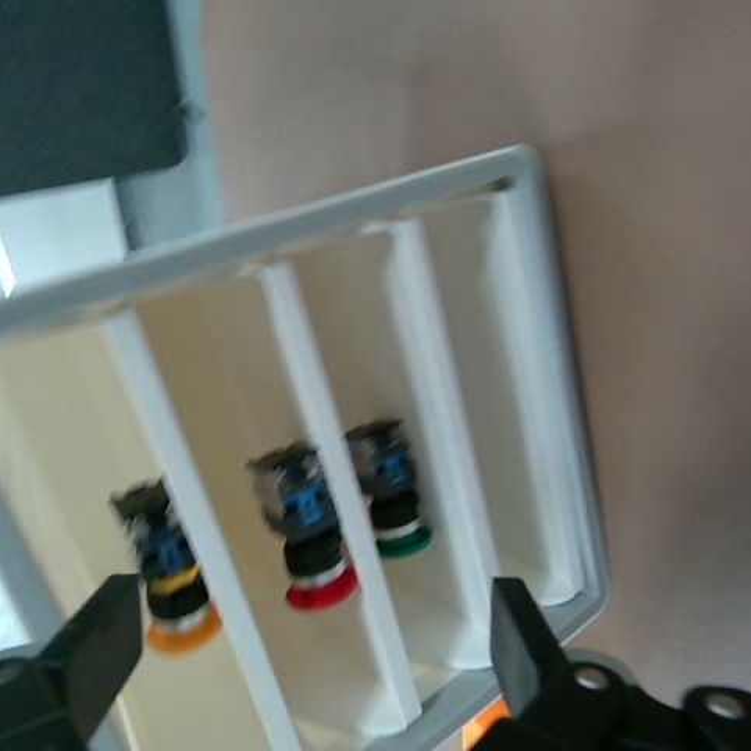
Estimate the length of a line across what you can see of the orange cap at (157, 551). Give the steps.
Physical size ≈ 7.8 cm
Endpoints: (136, 487), (191, 650)
Apparent size = √((191 − 136)² + (650 − 487)²) = 172 px
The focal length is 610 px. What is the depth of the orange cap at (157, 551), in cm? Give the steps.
Distance = focal length × physical size ÷ apparent size = 610 × 7.8 ÷ 172 = 27.7 cm
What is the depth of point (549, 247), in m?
0.324
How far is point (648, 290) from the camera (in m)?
0.291
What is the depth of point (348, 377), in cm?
37.1
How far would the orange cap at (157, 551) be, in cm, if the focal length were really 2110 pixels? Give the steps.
Distance = focal length × physical size ÷ apparent size = 2110 × 7.8 ÷ 172 = 95.7 cm
